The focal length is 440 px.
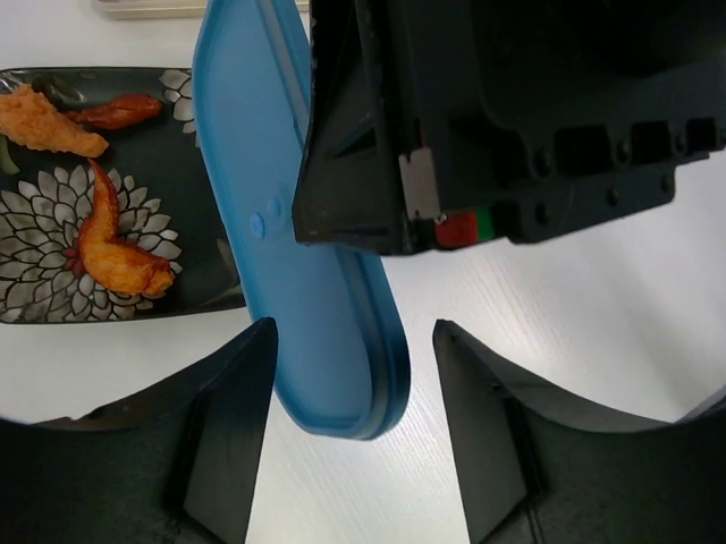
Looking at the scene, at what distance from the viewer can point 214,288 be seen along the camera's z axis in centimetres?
33.4

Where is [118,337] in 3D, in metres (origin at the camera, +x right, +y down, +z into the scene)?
(-0.188, 0.047, 0.336)

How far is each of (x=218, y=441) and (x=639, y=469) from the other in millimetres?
73

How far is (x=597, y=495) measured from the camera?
56mm

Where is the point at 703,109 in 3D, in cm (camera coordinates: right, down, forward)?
(6.2, -3.1, 8.0)

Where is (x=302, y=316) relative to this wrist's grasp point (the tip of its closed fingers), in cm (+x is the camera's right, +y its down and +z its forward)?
(-2.2, -0.4, 1.8)

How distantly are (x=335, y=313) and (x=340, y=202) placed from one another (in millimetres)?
45

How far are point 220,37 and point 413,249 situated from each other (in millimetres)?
156

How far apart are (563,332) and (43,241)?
42.9 cm

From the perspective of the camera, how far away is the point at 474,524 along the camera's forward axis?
103 millimetres

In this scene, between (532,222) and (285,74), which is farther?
(285,74)

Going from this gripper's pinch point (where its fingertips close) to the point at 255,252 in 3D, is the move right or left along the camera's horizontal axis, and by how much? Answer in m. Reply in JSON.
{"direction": "left", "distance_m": 0.045}

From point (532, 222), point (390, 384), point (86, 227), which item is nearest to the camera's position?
point (532, 222)

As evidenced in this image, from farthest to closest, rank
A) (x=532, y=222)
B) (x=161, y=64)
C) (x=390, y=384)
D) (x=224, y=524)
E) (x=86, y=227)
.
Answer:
(x=161, y=64) > (x=86, y=227) > (x=390, y=384) > (x=224, y=524) > (x=532, y=222)

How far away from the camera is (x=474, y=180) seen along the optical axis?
0.056m

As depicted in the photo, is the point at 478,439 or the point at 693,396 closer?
the point at 478,439

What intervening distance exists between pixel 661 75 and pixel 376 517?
0.362 metres

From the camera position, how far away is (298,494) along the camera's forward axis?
0.344m

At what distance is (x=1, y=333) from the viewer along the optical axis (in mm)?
323

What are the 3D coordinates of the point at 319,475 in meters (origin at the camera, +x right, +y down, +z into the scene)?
(-0.036, 0.158, 0.348)

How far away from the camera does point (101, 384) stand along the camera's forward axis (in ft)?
1.083

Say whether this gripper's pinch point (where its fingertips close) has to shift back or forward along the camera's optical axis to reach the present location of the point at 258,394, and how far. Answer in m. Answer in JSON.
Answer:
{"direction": "back", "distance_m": 0.029}

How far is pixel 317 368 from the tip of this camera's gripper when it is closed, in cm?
2.9

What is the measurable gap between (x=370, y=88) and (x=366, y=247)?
0.032 metres

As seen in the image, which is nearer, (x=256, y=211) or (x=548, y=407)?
(x=548, y=407)

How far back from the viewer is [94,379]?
0.330 meters

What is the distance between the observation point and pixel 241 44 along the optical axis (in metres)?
0.166
